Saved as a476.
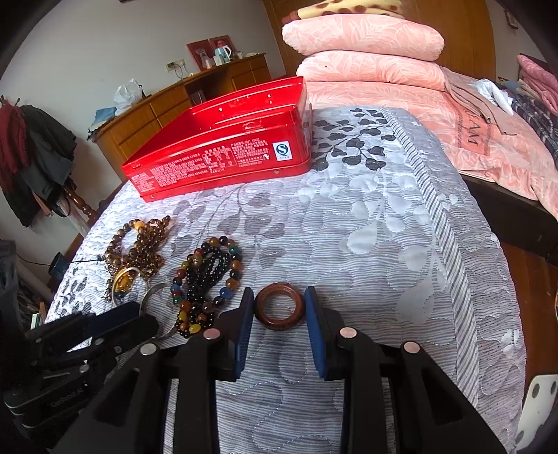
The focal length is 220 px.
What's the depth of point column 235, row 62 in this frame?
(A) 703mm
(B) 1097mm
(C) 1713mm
C
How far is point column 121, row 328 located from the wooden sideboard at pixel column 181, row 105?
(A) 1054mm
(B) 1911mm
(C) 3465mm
B
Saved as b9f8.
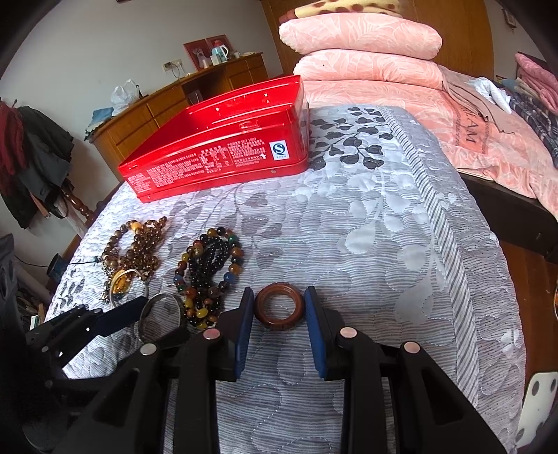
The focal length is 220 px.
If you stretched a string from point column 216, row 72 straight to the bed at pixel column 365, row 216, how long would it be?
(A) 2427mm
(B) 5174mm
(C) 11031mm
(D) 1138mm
A
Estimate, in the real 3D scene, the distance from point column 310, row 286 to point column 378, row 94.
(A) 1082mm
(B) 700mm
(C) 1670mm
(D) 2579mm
B
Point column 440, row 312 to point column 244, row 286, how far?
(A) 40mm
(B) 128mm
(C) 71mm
B
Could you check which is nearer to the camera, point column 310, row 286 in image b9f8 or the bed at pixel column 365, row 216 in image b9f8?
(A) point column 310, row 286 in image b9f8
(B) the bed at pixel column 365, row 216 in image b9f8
A
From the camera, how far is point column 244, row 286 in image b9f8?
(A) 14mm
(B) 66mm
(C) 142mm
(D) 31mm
C
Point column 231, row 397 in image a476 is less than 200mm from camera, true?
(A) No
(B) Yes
B
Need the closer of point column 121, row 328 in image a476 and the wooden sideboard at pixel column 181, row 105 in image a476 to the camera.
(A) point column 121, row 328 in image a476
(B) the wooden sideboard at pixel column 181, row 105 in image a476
A
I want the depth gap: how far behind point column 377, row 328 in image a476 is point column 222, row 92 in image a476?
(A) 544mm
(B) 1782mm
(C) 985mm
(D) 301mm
B
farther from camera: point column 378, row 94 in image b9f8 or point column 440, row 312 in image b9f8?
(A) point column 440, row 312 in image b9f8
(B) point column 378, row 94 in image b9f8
B
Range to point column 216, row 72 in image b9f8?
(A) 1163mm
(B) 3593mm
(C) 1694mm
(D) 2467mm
C
